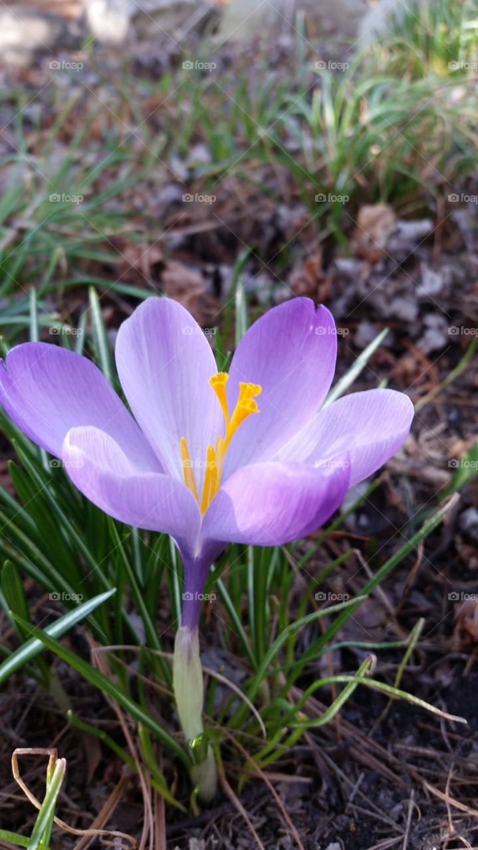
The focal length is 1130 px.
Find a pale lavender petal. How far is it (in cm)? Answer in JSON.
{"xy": [170, 382], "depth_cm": 24.0}
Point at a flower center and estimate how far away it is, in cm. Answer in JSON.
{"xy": [220, 442], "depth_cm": 23.1}
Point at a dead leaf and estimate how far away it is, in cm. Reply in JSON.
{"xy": [372, 231], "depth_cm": 46.7}
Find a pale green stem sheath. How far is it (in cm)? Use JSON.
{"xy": [193, 709], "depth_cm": 23.6}
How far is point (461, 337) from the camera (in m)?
0.43
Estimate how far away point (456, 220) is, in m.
0.48
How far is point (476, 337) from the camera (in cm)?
41.6
